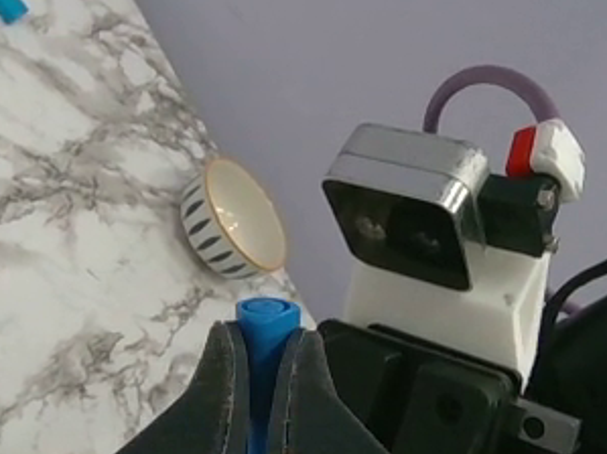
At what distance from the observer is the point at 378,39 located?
0.82 metres

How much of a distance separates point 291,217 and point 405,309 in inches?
25.77

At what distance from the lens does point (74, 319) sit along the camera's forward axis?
21.02 inches

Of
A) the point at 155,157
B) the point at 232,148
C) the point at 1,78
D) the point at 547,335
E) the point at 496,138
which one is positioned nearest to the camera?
the point at 547,335

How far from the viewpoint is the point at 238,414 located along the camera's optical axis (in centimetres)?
10.1

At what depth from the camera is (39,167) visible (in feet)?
1.91

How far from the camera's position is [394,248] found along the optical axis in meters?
0.23

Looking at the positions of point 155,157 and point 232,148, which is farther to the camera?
point 232,148

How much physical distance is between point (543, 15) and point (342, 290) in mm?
352

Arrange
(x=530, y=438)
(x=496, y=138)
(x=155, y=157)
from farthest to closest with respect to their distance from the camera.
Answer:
(x=496, y=138) > (x=155, y=157) > (x=530, y=438)

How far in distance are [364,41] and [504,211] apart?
64.9 cm

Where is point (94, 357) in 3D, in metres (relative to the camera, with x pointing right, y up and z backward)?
(-0.141, -0.088, -0.533)

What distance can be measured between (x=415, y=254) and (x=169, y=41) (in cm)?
73.4

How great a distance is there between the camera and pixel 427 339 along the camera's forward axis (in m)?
0.23

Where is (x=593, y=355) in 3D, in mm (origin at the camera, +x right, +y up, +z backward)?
(100, -45, -272)

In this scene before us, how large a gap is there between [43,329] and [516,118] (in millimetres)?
503

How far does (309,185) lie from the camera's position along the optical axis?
87.5 centimetres

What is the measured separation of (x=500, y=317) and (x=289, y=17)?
681mm

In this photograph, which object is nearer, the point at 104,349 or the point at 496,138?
the point at 104,349

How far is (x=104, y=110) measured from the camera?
693 mm

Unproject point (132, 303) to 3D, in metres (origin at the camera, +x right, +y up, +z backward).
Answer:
(-0.128, -0.058, -0.598)

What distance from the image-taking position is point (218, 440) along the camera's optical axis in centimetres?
9.1

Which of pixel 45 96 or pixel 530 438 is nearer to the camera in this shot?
pixel 530 438
